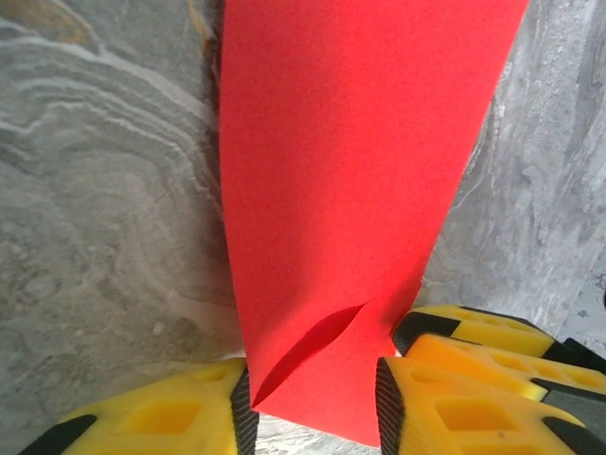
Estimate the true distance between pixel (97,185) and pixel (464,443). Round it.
I get 7 cm.
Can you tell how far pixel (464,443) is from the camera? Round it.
That's 6 cm.
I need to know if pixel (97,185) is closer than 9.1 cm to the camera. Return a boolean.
true
